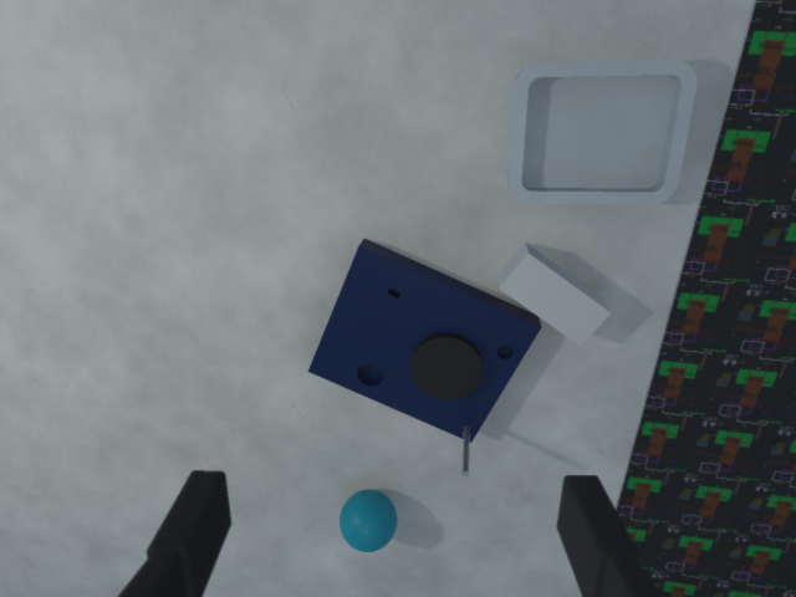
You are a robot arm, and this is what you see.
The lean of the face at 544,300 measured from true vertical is 90°.
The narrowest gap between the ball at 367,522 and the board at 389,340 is 7.4 centimeters.
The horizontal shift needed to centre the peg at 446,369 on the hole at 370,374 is 5.1 centimeters.
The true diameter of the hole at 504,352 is 1.0 centimeters.
